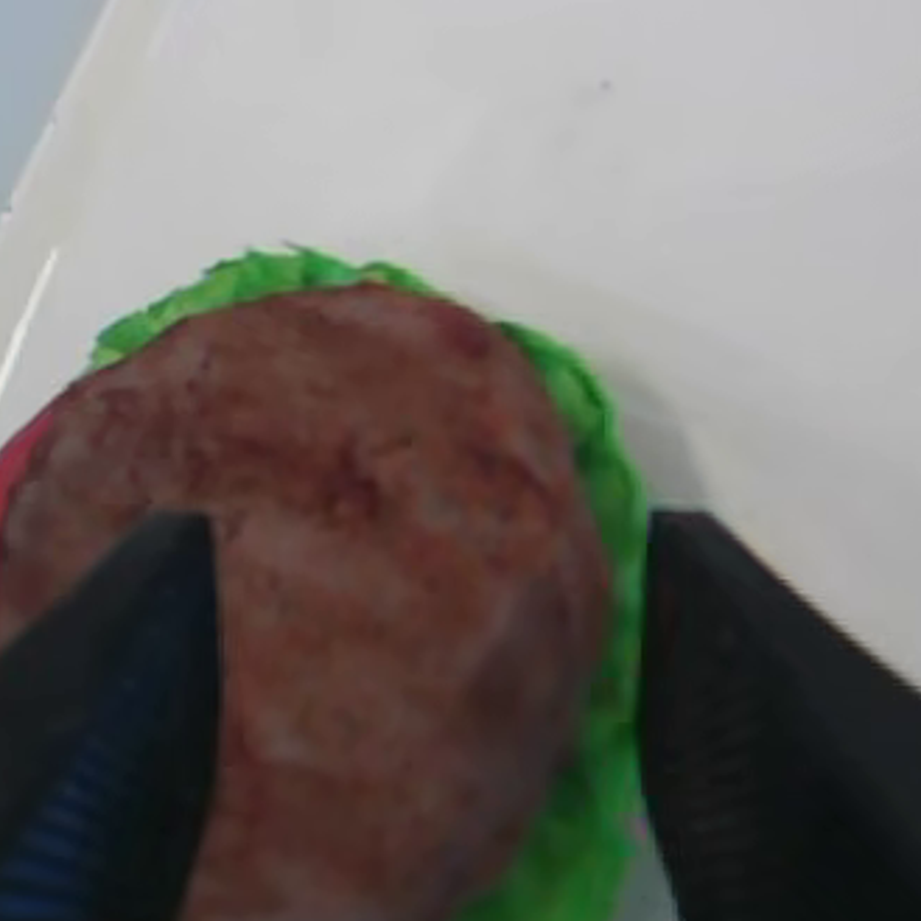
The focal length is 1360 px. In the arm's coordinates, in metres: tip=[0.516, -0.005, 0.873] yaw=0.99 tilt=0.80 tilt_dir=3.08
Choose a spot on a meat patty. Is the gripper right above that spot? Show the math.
Meat patty: at (370, 446)
Going straight down, the gripper lands at: (567, 627)
Error right in the picture ≈ -0.021 m
Error up in the picture ≈ 0.021 m
Picture right, in the arm's axes = (cos(yaw), sin(yaw)) = (cos(0.99), sin(0.99)) = (0.549, 0.836)
Picture up, in the arm's axes = (-sin(yaw), cos(yaw)) = (-0.836, 0.549)
Move = error right * picture right + error up * picture up = -0.021 * (0.549, 0.836) + 0.021 * (-0.836, 0.549) = (-0.029, -0.006) m
New position = tip + move = (0.516, -0.005) + (-0.029, -0.006) = (0.487, -0.011) m
Length of the move = sqrt((-0.029)^2 + (-0.006)^2) = 0.030 m
Lined up (within 0.02 m)? 0.030 >= 0.02, so no
